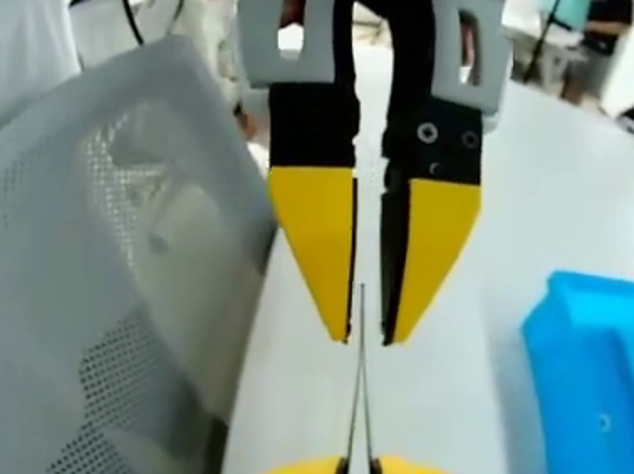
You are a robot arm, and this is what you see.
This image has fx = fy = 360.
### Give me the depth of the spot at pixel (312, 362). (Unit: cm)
Approximately 19.6 centimetres

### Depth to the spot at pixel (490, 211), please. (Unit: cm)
Approximately 30.3 centimetres

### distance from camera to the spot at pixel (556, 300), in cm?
Approximately 17.8 centimetres

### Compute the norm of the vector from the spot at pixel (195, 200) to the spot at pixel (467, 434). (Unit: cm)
Approximately 22.6 centimetres

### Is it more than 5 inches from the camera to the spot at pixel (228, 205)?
Yes

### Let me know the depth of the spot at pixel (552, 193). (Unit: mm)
Approximately 340 millimetres

